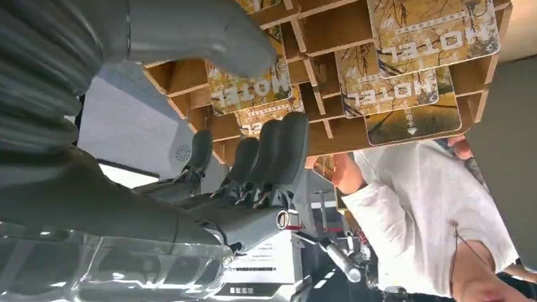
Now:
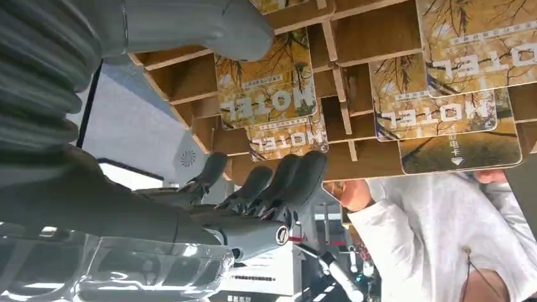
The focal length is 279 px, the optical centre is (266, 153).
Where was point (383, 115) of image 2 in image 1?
[348, 96]
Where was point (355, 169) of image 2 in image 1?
[332, 145]
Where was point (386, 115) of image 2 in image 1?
[351, 96]
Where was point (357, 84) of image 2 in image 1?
[326, 70]
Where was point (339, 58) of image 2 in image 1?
[307, 49]
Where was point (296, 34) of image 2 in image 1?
[272, 31]
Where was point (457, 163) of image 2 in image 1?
[412, 133]
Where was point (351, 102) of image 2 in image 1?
[322, 86]
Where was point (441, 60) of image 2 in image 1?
[388, 47]
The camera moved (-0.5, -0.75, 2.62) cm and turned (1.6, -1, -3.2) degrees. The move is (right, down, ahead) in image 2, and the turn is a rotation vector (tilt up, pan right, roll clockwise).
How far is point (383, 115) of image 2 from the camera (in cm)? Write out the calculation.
Match in image 1: (348, 96)
Lens distortion: small
Without the rotation = (348, 96) rotated by (-1.6, 1, 3.2) degrees = (356, 109)
Disparity in x = 356 - 383 = -27 px
Pixels from centre = 356 - 266 = 90 px
Depth = (focal length · move right - pixels from centre · move ahead) / disparity = (279 · (-0.5) - 90 · 2.62) / (-27) = (-139.5 - 235.8) / (-27) = -375.3 / (-27) = 13.9 cm
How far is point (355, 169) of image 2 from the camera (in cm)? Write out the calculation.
Match in image 1: (332, 145)
Lens distortion: small
Without the rotation = (332, 145) rotated by (-1.6, 1, 3.2) degrees = (337, 157)
Disparity in x = 337 - 355 = -18 px
Pixels from centre = 337 - 266 = 71 px
Depth = (focal length · move right - pixels from centre · move ahead) / disparity = (279 · (-0.5) - 71 · 2.62) / (-18) = (-139.5 - 186.02) / (-18) = -325.52 / (-18) = 18.1 cm
